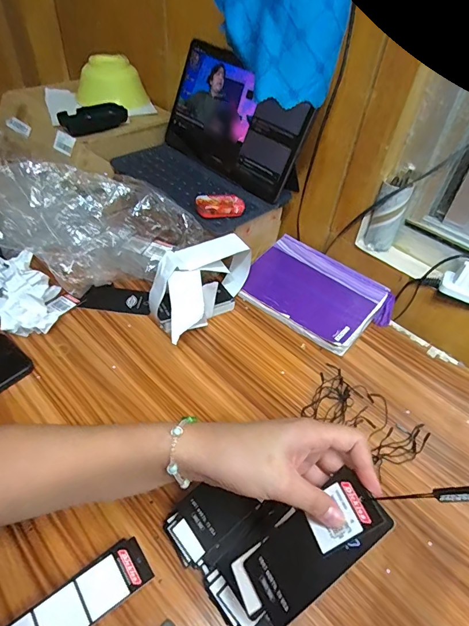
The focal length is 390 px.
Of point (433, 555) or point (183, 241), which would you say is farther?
point (183, 241)

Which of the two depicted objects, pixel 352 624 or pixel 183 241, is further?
pixel 183 241

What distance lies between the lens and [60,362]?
49.0cm

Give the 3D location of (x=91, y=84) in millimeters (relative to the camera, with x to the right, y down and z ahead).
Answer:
(-260, -415, 704)

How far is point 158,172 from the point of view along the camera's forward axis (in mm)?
643

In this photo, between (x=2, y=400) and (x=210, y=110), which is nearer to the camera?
(x=2, y=400)

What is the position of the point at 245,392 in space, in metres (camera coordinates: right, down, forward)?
(0.014, 0.101, 0.496)

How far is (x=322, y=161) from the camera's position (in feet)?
1.920

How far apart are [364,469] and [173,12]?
0.763 m

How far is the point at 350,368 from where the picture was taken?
1.718 ft

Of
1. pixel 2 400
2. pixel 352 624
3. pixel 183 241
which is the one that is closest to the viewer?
pixel 352 624

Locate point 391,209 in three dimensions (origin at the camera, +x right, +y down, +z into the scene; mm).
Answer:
(225, -149, 556)

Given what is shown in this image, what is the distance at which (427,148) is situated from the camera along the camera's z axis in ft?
1.723

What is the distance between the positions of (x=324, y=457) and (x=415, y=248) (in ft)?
1.509

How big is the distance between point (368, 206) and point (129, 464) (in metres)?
0.477

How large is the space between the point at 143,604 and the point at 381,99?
599 mm

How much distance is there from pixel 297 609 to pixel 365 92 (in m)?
0.552

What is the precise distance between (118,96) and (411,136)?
53.3 centimetres

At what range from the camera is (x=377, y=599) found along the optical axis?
0.340m

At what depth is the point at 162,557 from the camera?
1.142ft

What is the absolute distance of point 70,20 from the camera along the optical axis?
2.980ft

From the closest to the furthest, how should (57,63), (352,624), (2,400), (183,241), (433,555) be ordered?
(352,624), (433,555), (2,400), (183,241), (57,63)

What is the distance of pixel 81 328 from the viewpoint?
1.742 ft
